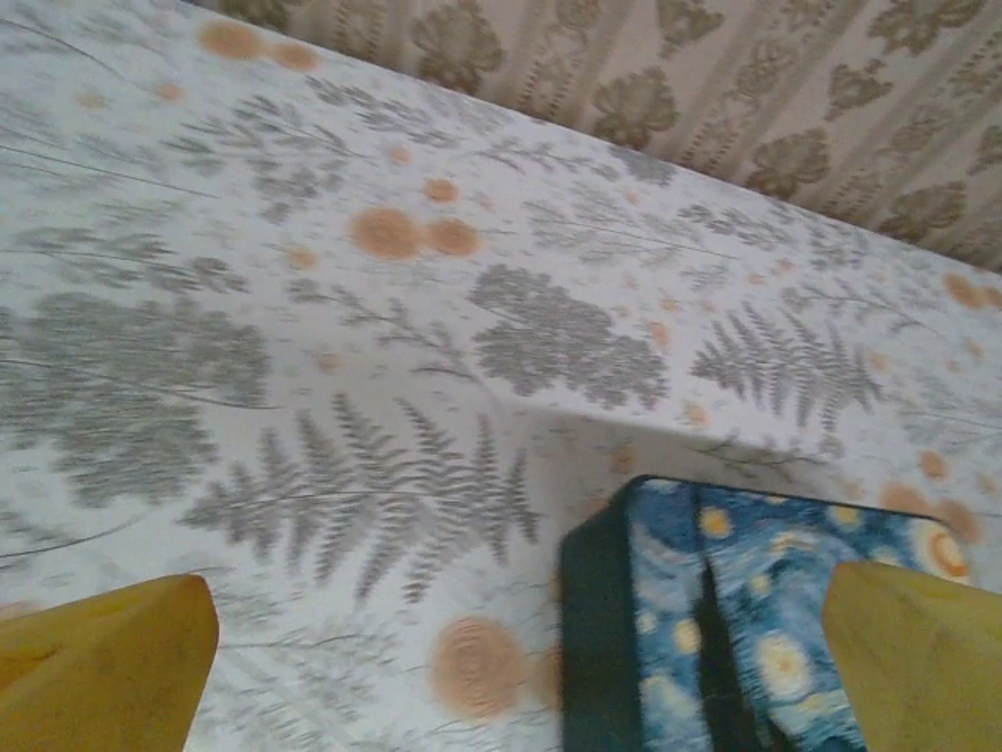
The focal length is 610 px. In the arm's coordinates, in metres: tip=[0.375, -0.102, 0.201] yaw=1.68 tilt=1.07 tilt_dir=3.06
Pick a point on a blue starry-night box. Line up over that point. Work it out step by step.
Blue starry-night box: pixel (694, 583)
Spot straight below the gripper: (367, 708)
Error right in the picture ≈ 0.107 m
Error up in the picture ≈ 0.038 m
Picture right, in the arm's axes = (cos(yaw), sin(yaw)) = (cos(1.68), sin(1.68)) = (-0.109, 0.994)
Picture up, in the arm's axes = (-sin(yaw), cos(yaw)) = (-0.994, -0.109)
Move = error right × picture right + error up × picture up = 0.107 × (-0.109, 0.994) + 0.038 × (-0.994, -0.109) = (-0.049, 0.102) m
Goal = tip + move = (0.375, -0.102) + (-0.049, 0.102) = (0.326, 0.000) m
Distance to move = √((-0.049)² + 0.102²) = 0.113 m
Lined up before moving (within 0.02 m)? 0.113 ≥ 0.02, so no
